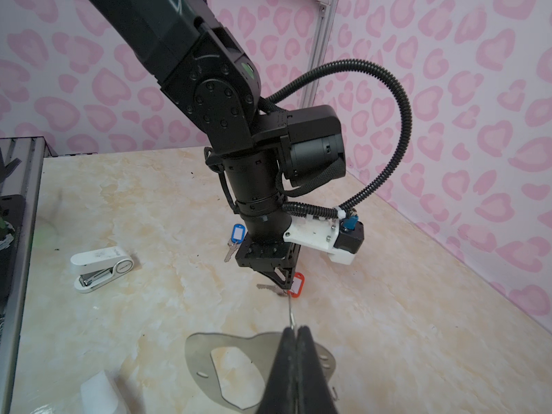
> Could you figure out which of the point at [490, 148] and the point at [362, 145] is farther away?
the point at [362, 145]
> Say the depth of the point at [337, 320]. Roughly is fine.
14 in
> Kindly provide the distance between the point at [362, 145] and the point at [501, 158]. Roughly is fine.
13 in
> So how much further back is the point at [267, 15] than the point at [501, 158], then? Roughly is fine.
9 in
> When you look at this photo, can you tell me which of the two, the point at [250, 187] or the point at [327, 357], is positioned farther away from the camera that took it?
the point at [327, 357]
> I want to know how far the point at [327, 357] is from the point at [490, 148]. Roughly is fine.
20 in
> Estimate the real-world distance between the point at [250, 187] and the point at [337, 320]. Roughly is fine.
10 in
